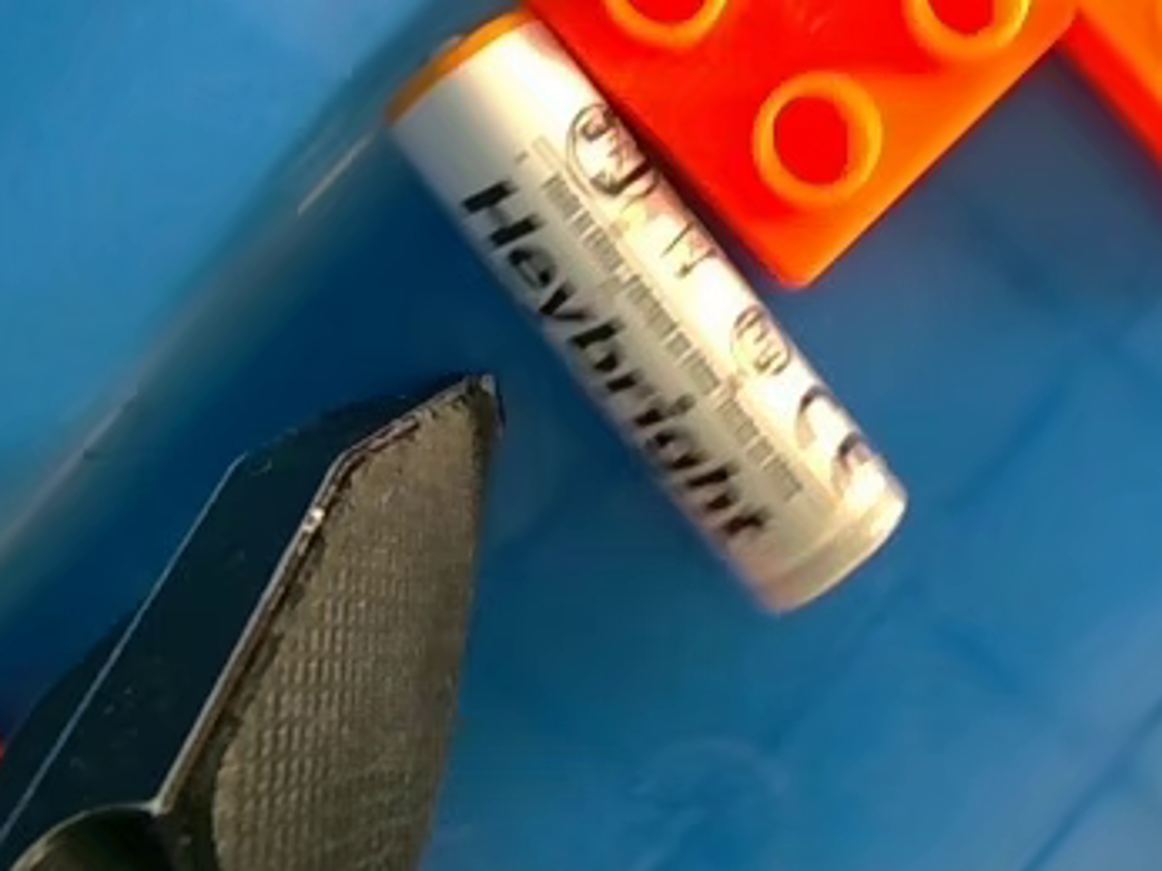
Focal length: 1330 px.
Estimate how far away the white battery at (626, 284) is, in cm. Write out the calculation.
True span ≈ 4.6 cm
Edge pixels: (445, 52), (849, 570)
Apparent span = √((849 - 445)² + (570 - 52)²) = 657 px
Distance = focal length × true span / apparent span = 1330 × 4.6 / 657 = 9.3 cm
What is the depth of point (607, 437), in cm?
10.8
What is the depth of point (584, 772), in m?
0.108
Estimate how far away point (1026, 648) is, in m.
0.114
